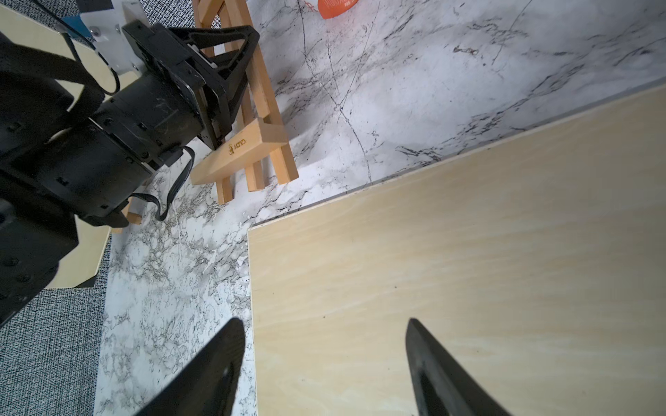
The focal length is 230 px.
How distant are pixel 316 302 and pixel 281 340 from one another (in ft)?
0.206

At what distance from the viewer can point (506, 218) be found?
0.156 m

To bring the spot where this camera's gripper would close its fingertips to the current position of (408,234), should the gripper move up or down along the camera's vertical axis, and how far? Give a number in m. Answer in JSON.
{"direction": "up", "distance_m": 0.025}

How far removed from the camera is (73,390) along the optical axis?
59.1 centimetres

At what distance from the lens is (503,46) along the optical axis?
173 mm

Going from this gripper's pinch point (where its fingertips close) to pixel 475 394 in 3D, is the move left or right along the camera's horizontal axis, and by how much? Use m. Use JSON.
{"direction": "right", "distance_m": 0.039}

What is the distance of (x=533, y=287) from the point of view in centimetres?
14.3

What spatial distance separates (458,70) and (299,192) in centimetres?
18.4

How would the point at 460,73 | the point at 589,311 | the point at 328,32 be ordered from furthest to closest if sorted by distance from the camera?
the point at 328,32 > the point at 460,73 > the point at 589,311

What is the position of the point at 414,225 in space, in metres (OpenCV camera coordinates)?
(0.073, 0.018, 0.190)

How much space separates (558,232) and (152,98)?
287mm

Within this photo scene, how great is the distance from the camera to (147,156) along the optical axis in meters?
0.171

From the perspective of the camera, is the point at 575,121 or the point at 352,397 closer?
the point at 575,121

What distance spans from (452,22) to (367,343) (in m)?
0.265

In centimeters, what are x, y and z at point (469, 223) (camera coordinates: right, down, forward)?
(10.5, 1.5, 16.8)

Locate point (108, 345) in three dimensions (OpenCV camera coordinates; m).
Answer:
(-0.520, 0.322, 0.559)

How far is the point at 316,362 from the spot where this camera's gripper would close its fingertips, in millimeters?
158

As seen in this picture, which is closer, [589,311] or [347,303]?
[589,311]

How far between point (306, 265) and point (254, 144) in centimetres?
12.4

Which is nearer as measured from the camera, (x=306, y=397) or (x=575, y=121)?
(x=575, y=121)

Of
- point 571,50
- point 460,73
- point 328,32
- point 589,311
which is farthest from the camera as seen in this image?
point 328,32

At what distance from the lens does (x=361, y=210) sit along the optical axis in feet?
0.723

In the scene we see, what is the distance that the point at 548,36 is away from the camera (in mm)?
159

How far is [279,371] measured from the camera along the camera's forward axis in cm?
24.6

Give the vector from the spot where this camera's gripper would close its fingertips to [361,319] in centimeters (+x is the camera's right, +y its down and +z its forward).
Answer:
(3.2, 4.5, 10.8)

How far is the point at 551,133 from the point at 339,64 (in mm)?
202

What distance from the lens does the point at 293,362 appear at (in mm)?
237
